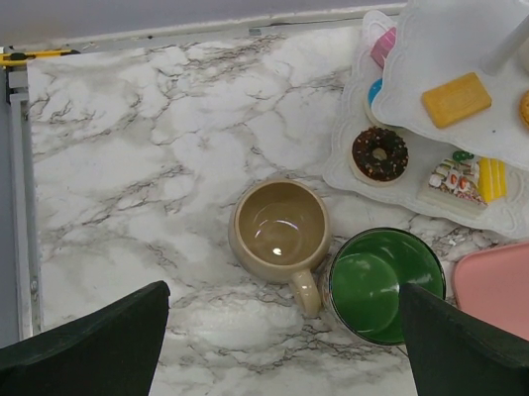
**Would the NumPy slice img[:, :img.shape[1] // 2] include the green-inside mug at pixel x=364, y=276?**
no

**If the arm carries something sideways from the beige mug at pixel x=280, y=237 to the chocolate donut at pixel x=379, y=152, which direction does it move across the picture, right or left?**
right

**In a selfie-style mirrored version of this photo, is the green-inside mug at pixel x=364, y=276 on the right side?**
no

**If the image were flipped left-to-right, on which side of the beige mug at pixel x=280, y=237 would the chocolate donut at pixel x=379, y=152 be, left or right?**
left

**If this image loads line by line from the top down, which of the green-inside mug at pixel x=364, y=276 or the chocolate donut at pixel x=379, y=152 appears on screen first?**
the chocolate donut

